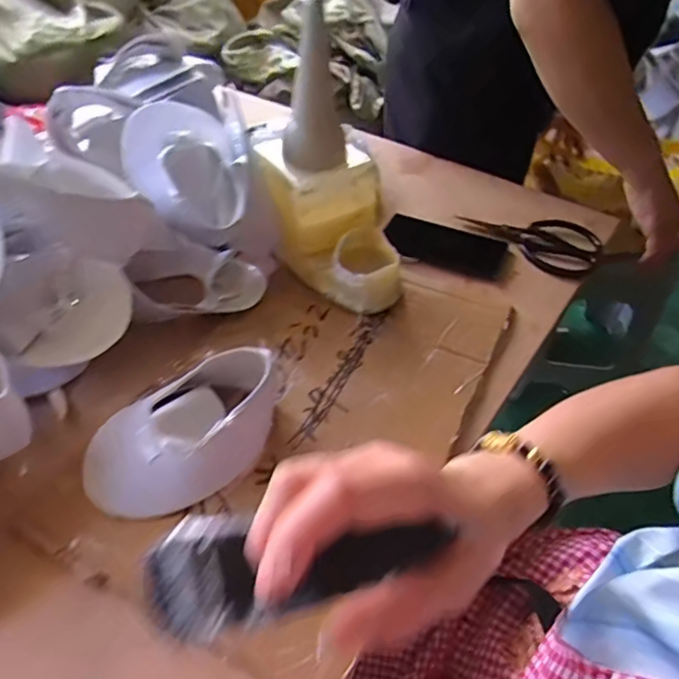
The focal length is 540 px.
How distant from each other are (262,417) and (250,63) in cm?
234.0

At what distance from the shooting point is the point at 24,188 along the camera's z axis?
428mm

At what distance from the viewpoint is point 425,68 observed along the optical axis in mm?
788

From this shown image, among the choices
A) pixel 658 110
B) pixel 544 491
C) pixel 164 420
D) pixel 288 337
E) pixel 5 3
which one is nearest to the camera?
pixel 544 491

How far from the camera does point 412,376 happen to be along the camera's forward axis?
51.1 cm

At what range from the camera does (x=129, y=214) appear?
459 mm

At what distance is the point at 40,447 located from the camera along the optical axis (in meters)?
0.464

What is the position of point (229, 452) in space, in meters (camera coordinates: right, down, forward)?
(-0.092, 0.096, 0.454)

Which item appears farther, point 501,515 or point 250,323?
point 250,323

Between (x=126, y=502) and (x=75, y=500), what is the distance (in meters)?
0.044

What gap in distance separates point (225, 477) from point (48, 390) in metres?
0.201

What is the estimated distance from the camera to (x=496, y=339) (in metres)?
0.552

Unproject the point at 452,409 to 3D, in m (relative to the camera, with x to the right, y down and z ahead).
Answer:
(0.105, 0.066, 0.491)

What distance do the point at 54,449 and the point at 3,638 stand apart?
0.154m

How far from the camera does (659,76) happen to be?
109.3cm

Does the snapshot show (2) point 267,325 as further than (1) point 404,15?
No

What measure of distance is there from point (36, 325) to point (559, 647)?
444 mm

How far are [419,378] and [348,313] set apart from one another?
0.117 meters

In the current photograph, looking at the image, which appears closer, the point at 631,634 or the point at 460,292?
the point at 631,634

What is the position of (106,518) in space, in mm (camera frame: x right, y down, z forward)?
(-178, 137, 411)

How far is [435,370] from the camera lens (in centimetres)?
52.7

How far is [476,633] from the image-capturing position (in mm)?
472

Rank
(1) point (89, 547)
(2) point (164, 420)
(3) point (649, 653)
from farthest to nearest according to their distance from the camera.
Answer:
(2) point (164, 420) > (1) point (89, 547) > (3) point (649, 653)
